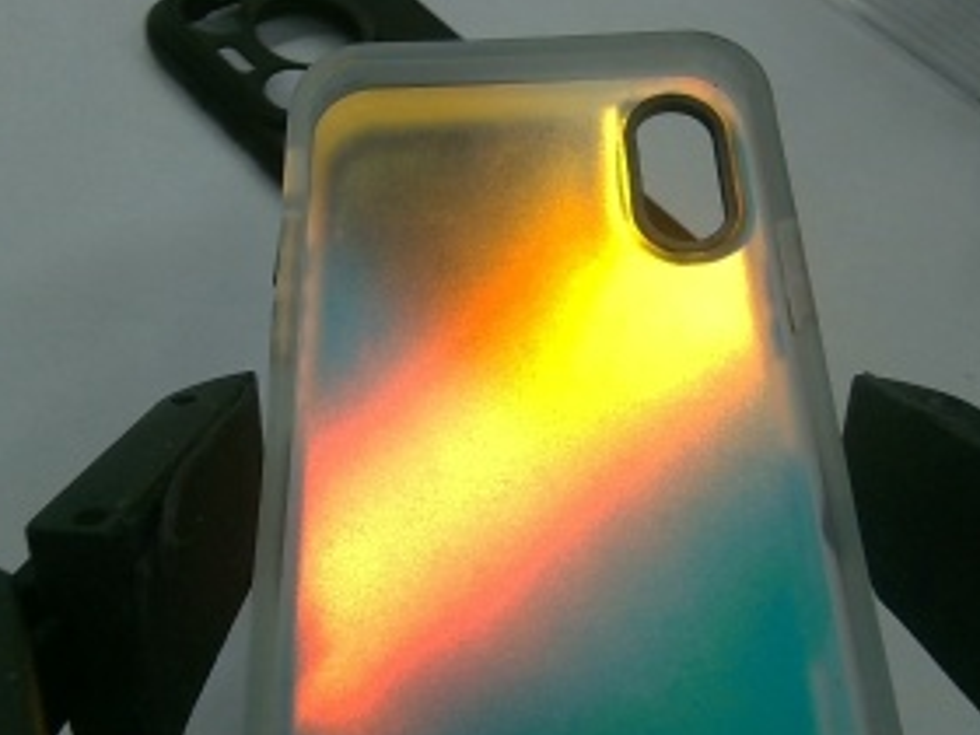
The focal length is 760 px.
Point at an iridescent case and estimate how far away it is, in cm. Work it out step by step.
Location: (568, 638)
Opposite edges: (272, 433), (835, 430)
Span in pixels = sqrt((835 - 272)**2 + (433 - 430)**2) = 563 px
True span ~ 6.5 cm
Depth = focal length * true span / span in pixels = 760 * 6.5 / 563 = 8.8 cm
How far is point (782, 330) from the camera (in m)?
0.091
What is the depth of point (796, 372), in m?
0.089
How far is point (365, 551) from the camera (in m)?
0.085
